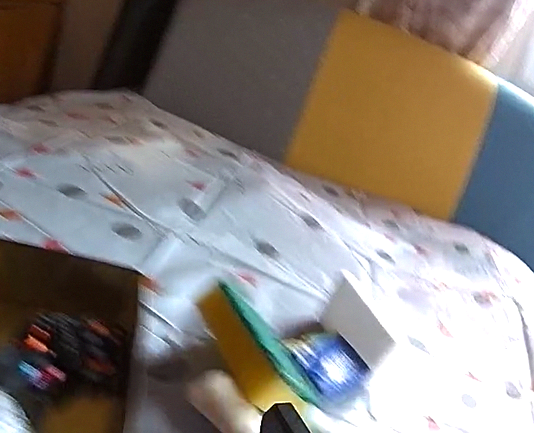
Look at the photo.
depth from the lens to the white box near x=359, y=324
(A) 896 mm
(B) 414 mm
B

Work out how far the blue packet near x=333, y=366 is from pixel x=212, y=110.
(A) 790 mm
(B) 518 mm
A

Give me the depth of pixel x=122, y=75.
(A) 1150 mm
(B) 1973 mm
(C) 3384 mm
A

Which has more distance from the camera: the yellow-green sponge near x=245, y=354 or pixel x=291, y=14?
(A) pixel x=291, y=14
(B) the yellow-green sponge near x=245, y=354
A

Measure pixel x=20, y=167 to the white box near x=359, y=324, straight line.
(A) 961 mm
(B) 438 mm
B

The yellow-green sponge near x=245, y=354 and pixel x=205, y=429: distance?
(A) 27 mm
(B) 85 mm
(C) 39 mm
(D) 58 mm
D

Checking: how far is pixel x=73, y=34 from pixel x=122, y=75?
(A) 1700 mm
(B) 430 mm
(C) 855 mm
B

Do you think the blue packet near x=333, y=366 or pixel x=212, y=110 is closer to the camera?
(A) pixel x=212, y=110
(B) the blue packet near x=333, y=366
B

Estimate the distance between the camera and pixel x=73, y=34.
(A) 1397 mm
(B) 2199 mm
A

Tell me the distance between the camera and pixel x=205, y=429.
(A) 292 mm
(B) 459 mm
A

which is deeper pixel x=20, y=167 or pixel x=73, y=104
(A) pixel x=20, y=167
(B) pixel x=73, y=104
B

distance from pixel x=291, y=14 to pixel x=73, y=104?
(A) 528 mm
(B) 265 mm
A

